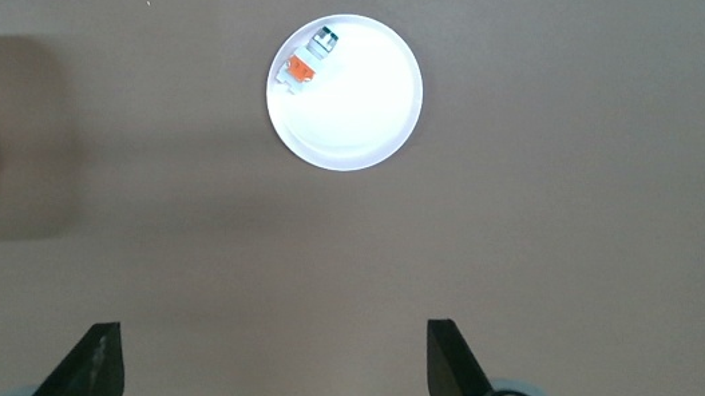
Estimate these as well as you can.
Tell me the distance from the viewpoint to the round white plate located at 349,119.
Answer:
~24.8 inches.
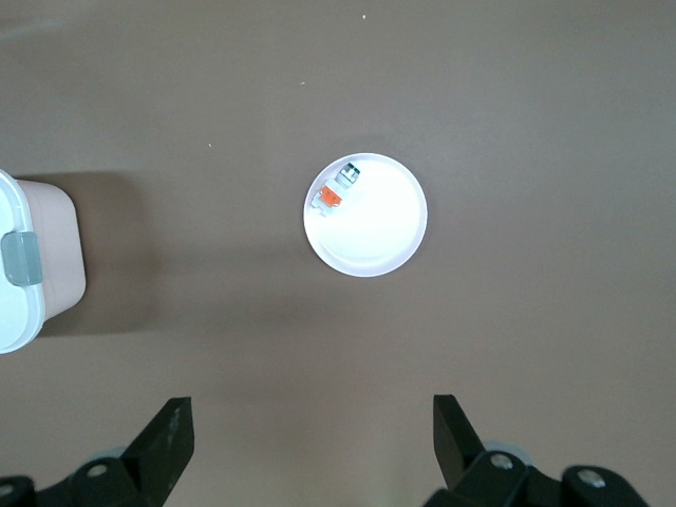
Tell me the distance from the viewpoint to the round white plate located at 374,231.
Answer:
~24.6 inches.
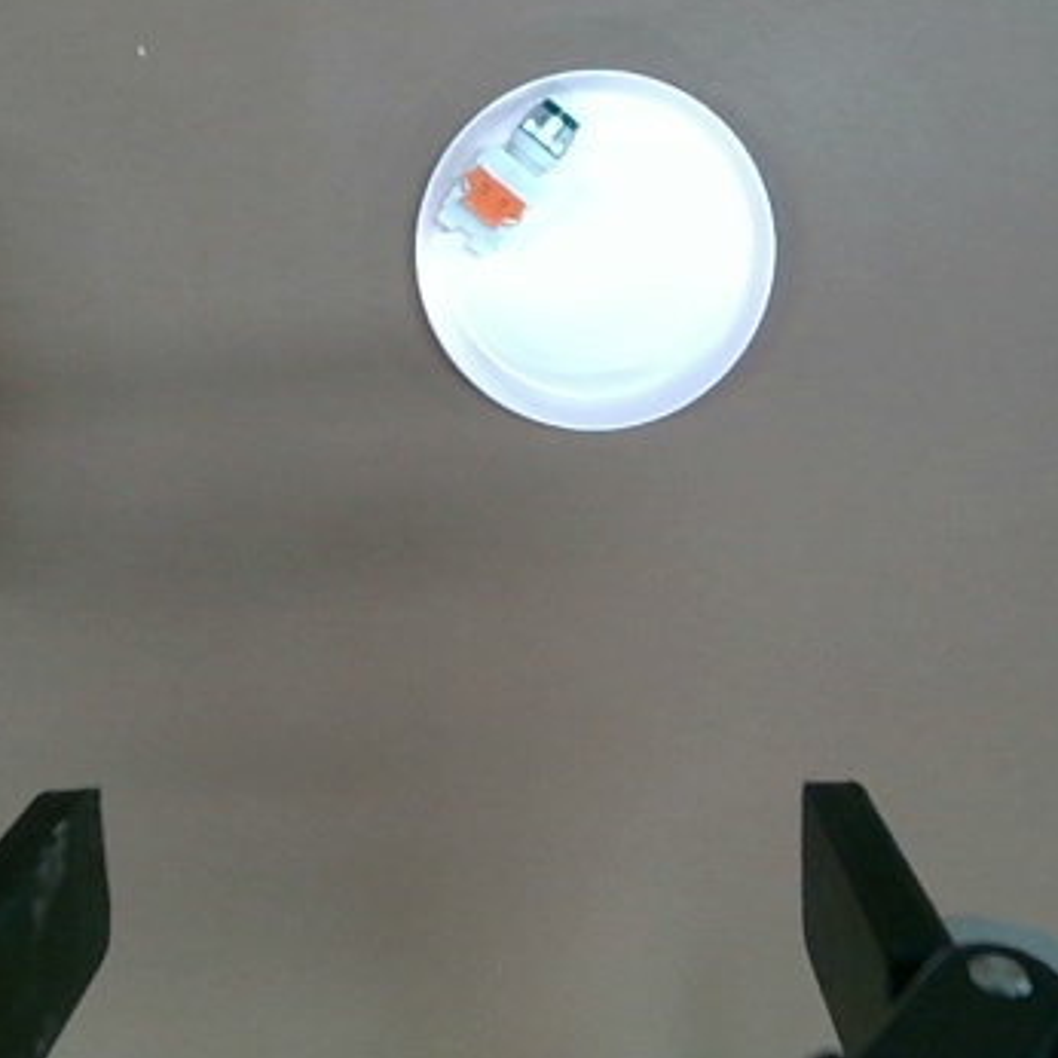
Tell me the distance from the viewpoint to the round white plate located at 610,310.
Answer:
~24.6 inches.
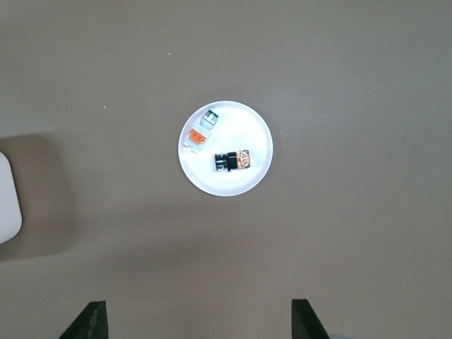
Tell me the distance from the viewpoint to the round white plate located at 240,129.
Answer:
~24.4 inches.
